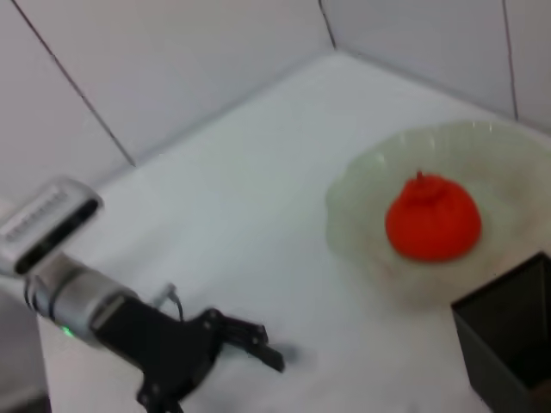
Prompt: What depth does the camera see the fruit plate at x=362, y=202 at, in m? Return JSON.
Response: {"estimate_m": 0.546}

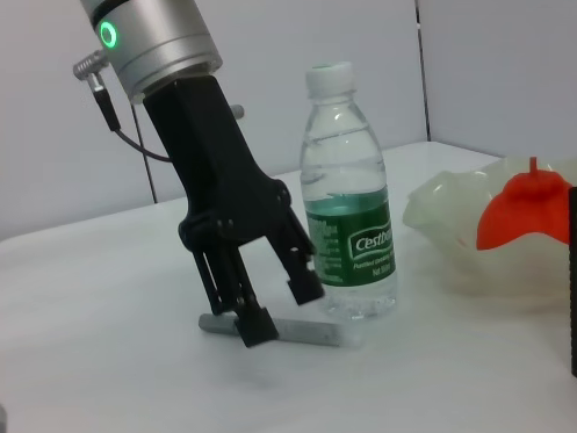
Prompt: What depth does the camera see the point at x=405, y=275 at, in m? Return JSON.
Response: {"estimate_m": 0.563}

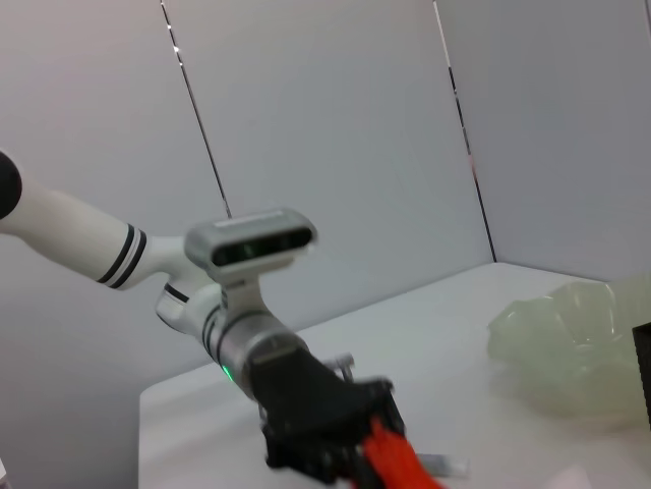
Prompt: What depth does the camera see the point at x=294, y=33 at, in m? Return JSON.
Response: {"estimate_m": 0.904}

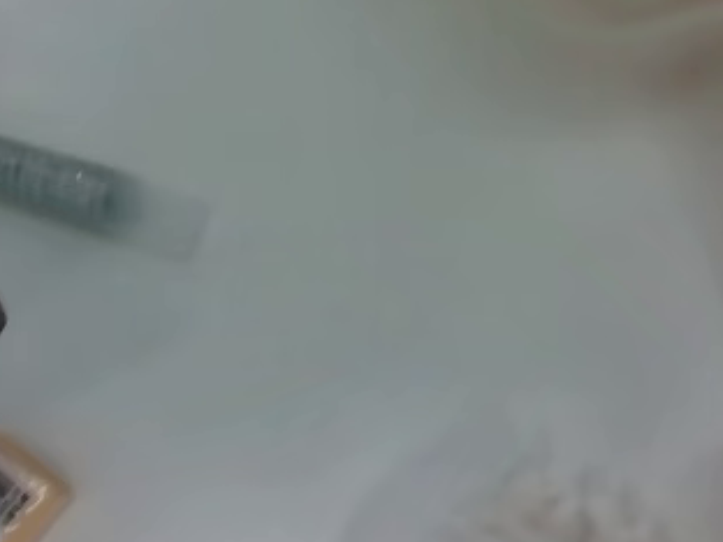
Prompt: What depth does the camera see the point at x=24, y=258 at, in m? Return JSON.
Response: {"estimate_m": 0.322}

